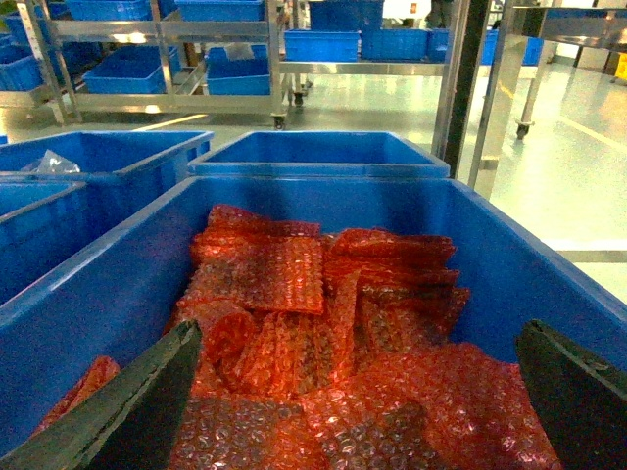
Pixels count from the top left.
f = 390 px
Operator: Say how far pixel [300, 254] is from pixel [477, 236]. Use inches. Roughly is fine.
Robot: About 7 inches apart.
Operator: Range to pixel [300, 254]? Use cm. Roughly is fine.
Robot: About 43 centimeters.
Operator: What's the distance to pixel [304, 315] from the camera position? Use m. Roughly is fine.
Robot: Somewhere near 0.36 meters.
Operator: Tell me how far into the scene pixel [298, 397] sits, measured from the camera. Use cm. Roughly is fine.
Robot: About 27 centimeters from the camera.
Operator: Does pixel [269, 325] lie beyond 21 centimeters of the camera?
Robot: Yes.
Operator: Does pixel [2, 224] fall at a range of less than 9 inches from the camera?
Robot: No.
